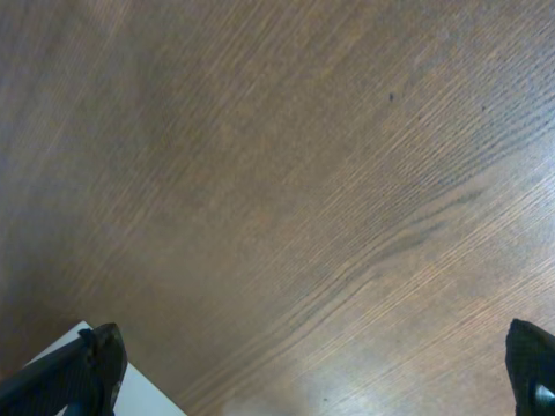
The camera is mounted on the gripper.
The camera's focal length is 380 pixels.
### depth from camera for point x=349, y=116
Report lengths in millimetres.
260 millimetres

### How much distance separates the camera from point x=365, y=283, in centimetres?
29.6 centimetres

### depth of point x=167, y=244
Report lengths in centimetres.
33.8 centimetres

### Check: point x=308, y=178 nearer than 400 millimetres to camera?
yes

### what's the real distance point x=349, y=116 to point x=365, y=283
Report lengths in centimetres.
13.2 centimetres

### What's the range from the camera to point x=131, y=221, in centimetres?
34.1 centimetres

